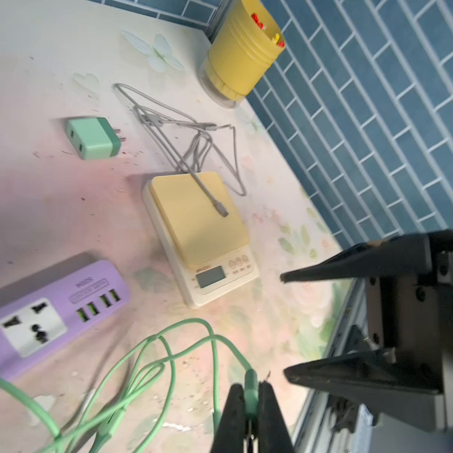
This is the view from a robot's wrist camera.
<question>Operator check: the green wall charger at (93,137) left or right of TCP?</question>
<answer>left</answer>
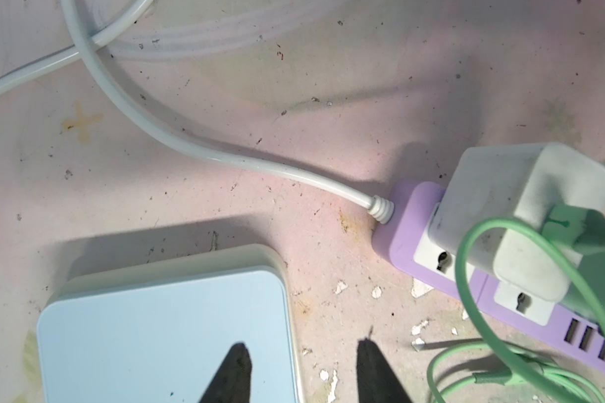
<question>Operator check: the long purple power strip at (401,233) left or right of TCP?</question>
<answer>right</answer>
